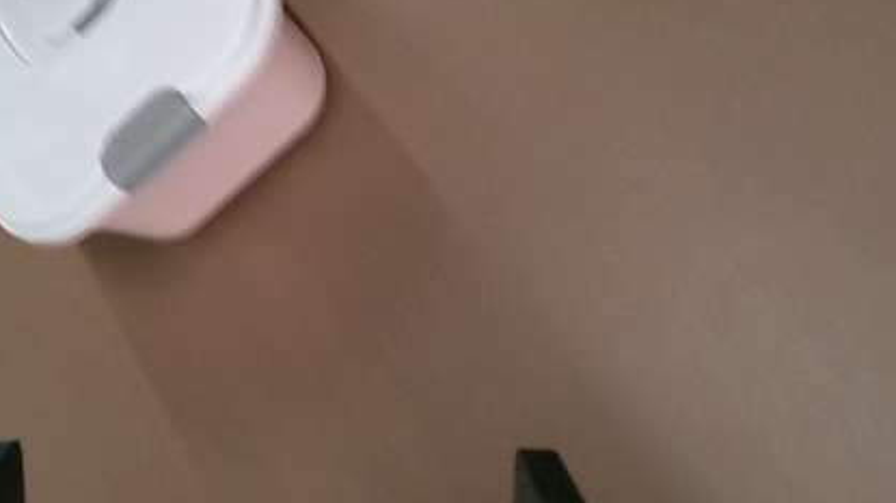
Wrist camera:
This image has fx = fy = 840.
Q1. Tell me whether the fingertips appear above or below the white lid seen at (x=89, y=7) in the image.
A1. below

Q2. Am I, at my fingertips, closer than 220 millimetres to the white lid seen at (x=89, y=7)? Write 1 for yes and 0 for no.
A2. 0

